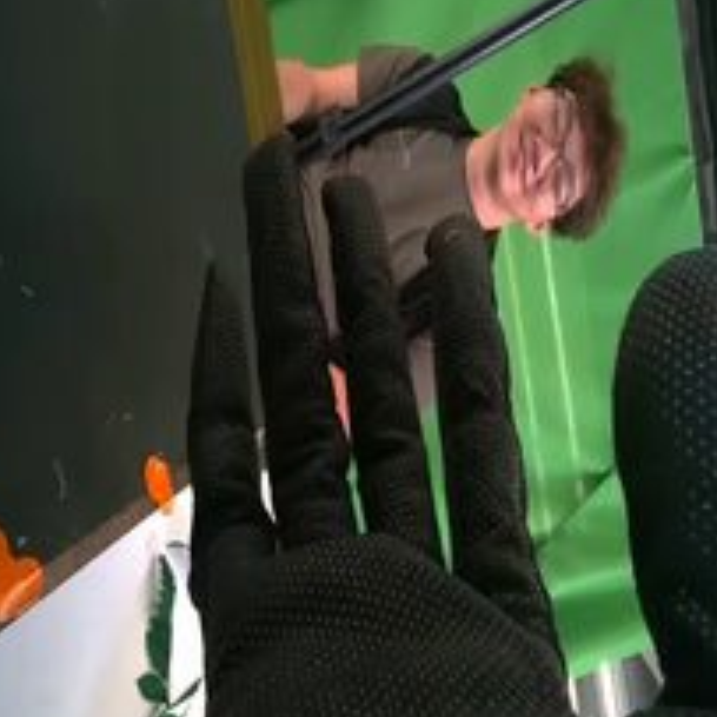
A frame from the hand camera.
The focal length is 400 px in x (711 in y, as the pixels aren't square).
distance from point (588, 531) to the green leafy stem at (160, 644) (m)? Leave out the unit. 1.54
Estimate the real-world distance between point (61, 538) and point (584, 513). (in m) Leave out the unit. 1.57
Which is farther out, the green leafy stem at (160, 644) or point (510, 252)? point (510, 252)
